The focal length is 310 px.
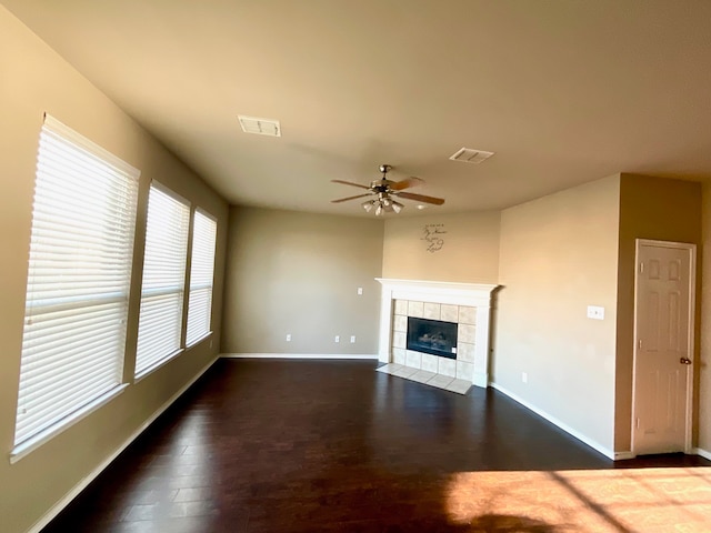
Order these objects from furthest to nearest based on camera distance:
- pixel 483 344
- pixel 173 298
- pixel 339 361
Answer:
1. pixel 339 361
2. pixel 483 344
3. pixel 173 298

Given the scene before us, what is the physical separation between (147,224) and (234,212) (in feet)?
9.30

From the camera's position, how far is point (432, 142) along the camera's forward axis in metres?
2.55

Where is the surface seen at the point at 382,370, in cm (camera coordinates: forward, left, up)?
(525, -46, -176)

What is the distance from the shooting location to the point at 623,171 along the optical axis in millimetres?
2949

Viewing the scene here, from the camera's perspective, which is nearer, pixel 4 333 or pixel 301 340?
pixel 4 333

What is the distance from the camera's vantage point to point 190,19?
1.41 m

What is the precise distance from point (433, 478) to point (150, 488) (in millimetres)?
2072

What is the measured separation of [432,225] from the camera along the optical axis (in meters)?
5.38

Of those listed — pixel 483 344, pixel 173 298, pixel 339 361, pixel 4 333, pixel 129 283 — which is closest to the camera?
pixel 4 333

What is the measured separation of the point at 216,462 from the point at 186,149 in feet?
9.23

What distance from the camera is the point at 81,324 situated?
2.06 meters

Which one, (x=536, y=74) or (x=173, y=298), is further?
(x=173, y=298)

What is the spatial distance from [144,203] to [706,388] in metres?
5.59

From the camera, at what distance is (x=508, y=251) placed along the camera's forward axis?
459 cm

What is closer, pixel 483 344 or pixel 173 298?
pixel 173 298

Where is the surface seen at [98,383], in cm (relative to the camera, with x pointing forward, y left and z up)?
(227, 188, -86)

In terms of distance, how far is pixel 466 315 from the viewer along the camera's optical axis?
497 cm

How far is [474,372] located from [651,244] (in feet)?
9.12

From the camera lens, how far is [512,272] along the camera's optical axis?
14.7ft

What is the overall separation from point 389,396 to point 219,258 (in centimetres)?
343

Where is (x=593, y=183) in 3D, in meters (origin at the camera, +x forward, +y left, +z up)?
(3.26, -2.50, 0.87)

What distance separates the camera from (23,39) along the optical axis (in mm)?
1539
